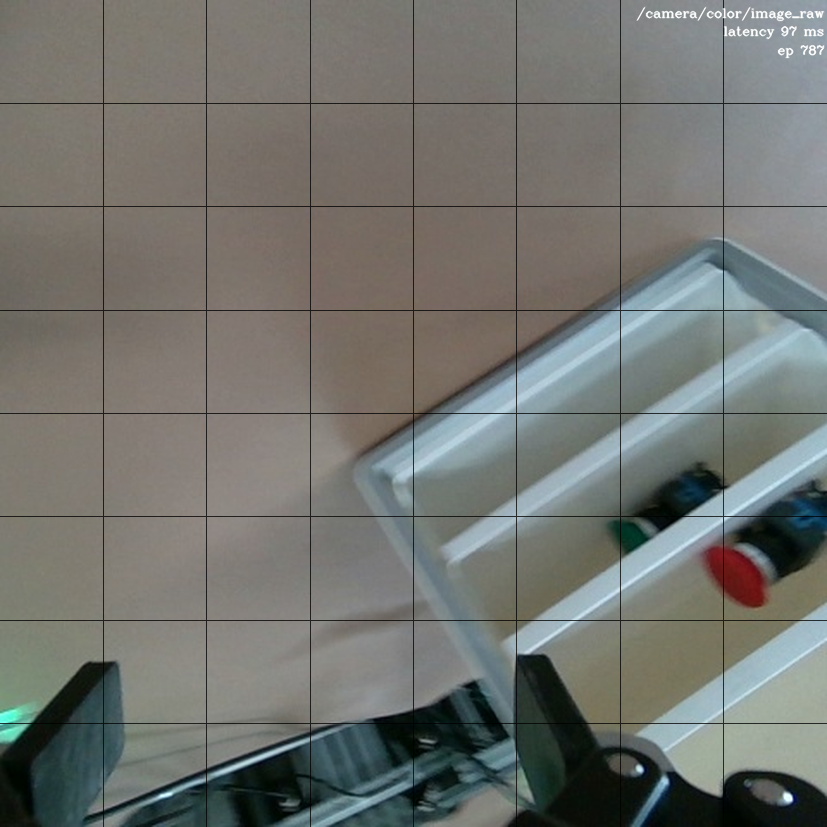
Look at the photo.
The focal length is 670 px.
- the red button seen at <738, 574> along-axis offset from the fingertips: 20.4 centimetres.
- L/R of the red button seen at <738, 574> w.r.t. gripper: Right.
